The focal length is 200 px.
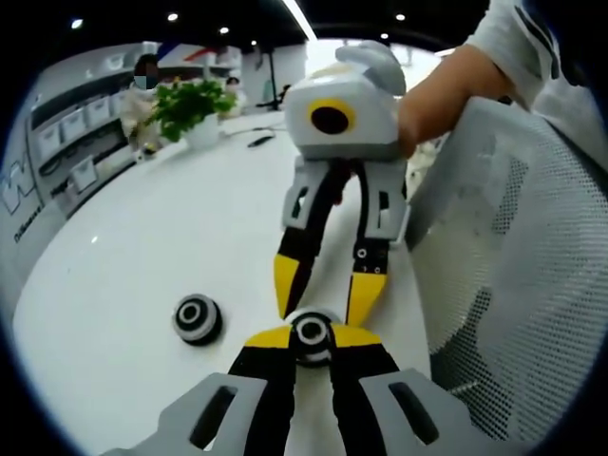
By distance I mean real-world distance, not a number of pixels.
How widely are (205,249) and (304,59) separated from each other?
5158mm

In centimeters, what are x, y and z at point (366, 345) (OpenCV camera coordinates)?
(2.6, 5.0, 7.9)

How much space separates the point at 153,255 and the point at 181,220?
0.076 m

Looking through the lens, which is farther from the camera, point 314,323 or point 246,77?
point 246,77

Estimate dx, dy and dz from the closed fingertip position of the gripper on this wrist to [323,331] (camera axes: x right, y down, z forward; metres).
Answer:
(0.006, 0.004, 0.005)

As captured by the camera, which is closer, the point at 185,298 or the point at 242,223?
the point at 185,298

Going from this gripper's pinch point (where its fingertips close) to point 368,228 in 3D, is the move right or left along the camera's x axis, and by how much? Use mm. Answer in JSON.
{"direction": "right", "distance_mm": 36}

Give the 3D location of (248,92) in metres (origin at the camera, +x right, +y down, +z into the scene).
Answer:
(-1.377, -3.218, 3.665)

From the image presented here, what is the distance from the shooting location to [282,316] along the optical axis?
0.469 feet

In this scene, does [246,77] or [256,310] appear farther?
[246,77]

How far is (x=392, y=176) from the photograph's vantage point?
12.9cm

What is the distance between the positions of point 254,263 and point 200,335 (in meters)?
0.092

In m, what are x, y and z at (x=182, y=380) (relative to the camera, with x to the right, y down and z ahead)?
(-0.096, 0.112, 0.102)

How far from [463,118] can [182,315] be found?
0.338 metres

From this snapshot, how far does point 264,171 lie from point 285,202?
251 mm

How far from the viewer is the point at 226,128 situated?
3.278ft

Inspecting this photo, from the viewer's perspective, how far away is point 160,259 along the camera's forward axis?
0.206m

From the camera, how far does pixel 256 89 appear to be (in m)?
3.627

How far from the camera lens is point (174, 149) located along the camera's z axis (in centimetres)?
82.7

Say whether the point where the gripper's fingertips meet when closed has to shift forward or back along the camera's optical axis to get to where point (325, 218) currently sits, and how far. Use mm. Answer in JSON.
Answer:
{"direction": "forward", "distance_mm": 49}

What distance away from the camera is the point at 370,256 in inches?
5.00

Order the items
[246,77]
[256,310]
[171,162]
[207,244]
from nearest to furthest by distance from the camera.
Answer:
[256,310]
[207,244]
[171,162]
[246,77]

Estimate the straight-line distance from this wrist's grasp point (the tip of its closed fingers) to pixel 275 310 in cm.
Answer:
5.1

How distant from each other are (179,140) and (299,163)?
2.283 ft

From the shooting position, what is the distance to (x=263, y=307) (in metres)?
0.158

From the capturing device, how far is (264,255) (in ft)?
0.673

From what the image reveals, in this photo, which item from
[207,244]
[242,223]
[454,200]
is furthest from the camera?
[242,223]
